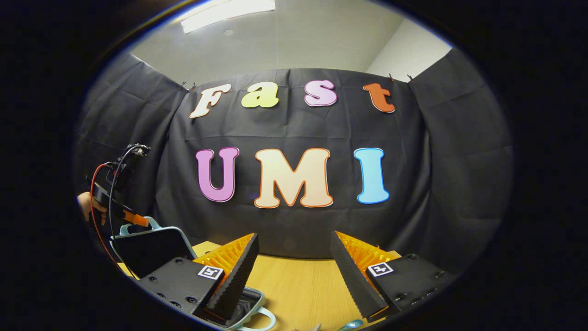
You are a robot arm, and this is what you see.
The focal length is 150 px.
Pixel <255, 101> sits 83 cm from the camera.
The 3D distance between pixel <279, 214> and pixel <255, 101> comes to 77 cm.
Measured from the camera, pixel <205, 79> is 208 cm away.
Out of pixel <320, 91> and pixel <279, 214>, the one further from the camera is pixel <320, 91>.
